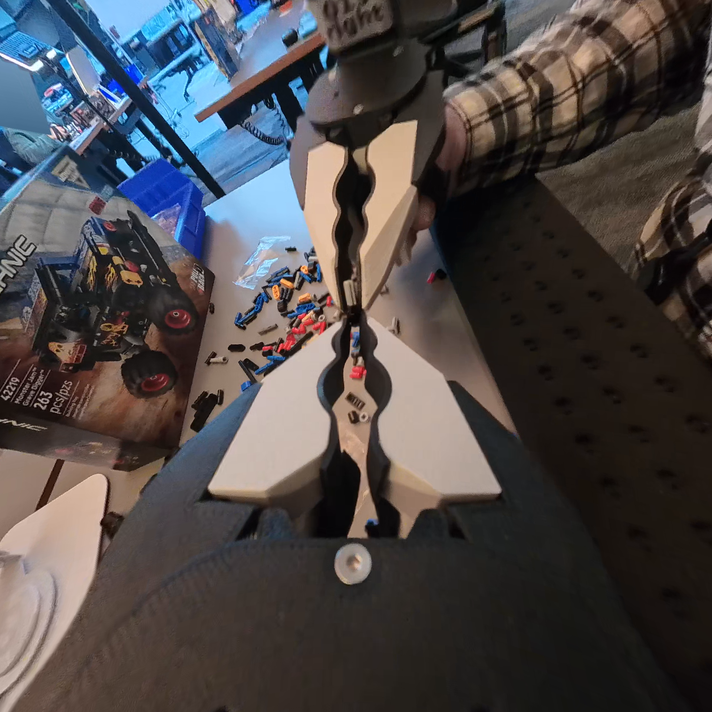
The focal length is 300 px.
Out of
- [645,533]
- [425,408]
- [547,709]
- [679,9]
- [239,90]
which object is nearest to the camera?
[547,709]

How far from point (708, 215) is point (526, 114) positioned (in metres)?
0.140

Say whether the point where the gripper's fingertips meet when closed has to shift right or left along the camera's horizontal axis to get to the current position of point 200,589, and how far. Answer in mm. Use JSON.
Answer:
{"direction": "left", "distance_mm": 24}

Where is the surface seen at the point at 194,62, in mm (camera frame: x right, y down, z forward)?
(-2510, -4546, 4633)

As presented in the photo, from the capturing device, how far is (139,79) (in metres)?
2.816

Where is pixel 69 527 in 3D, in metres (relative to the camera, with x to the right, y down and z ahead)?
(-0.294, 0.176, 0.306)

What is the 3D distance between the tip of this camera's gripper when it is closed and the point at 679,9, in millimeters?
288

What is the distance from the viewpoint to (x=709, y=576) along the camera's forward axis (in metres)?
0.121

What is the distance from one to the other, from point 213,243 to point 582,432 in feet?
1.785

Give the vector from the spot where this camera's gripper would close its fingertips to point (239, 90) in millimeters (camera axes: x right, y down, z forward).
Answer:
(-480, -1073, 1073)

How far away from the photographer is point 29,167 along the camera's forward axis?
2.710 m

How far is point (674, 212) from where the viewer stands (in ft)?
0.624

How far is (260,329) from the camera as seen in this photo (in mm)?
343

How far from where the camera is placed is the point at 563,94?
219mm

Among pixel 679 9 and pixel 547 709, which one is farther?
pixel 679 9

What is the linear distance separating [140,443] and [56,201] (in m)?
0.230

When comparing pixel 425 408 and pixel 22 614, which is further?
pixel 22 614

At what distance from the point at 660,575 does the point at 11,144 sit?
14.031ft

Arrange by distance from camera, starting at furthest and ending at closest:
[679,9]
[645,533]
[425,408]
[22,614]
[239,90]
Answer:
[239,90] > [22,614] > [679,9] > [645,533] > [425,408]

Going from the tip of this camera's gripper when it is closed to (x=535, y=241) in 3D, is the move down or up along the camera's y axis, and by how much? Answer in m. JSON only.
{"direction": "up", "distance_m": 0.072}

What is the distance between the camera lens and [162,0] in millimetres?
3723

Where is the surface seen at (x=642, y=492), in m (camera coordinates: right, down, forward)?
(0.135, 0.064, 0.140)

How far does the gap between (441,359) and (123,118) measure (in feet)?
12.423

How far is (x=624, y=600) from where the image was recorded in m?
0.128

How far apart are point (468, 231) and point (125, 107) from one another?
138.72 inches

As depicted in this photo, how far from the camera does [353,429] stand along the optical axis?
0.775 feet

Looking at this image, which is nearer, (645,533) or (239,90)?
(645,533)
